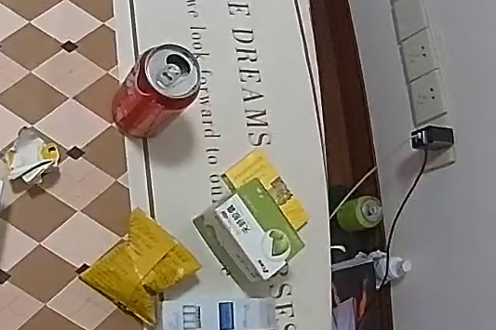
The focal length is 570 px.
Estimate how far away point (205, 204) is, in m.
0.62
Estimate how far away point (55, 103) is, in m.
0.59
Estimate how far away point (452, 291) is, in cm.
96.2
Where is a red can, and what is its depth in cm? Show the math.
Pixel: (159, 92)
Edges: (129, 74), (183, 110)
Size in pixels = sqrt((183 - 129)^2 + (110 - 74)^2) = 65 px
Physical size: about 6.0 cm
Distance from the camera = focal length * physical size / size in pixels = 570 * 6.0 / 65 = 52.6 cm
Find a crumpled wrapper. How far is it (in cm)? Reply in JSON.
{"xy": [33, 157], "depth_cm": 55.9}
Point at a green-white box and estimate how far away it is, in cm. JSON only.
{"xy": [248, 241], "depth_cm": 54.8}
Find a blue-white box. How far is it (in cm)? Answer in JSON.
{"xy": [220, 317], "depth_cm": 56.2}
